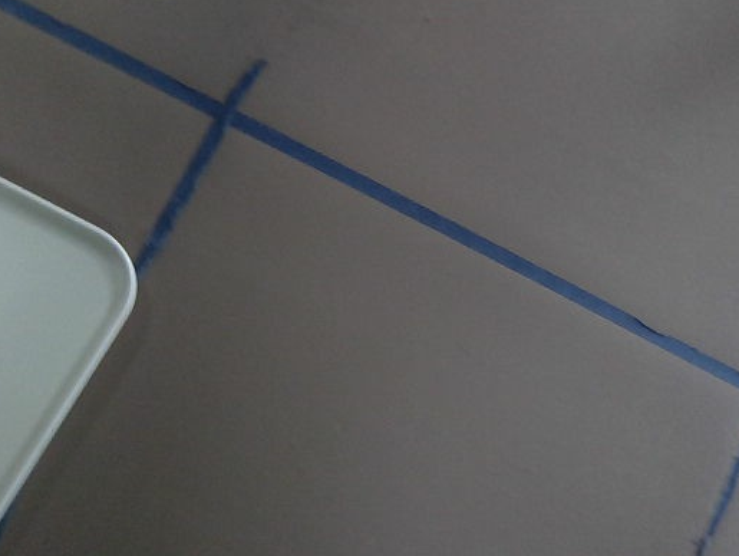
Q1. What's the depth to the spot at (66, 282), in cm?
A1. The spot at (66, 282) sits 35.9 cm from the camera.

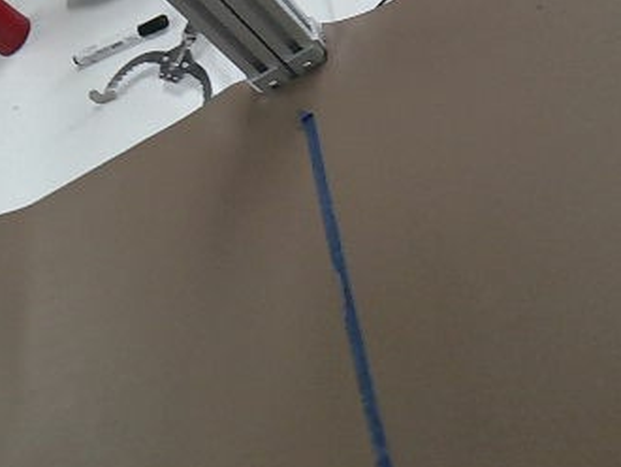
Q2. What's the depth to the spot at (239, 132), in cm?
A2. The spot at (239, 132) sits 71.7 cm from the camera.

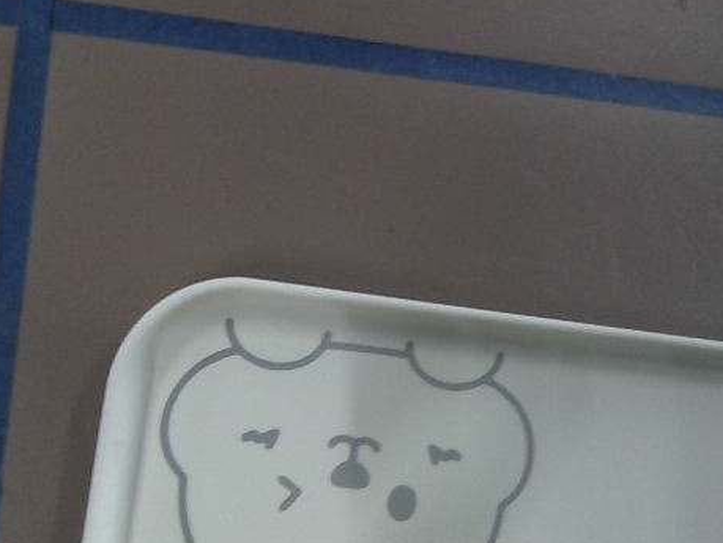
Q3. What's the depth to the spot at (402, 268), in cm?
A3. The spot at (402, 268) sits 23.0 cm from the camera.

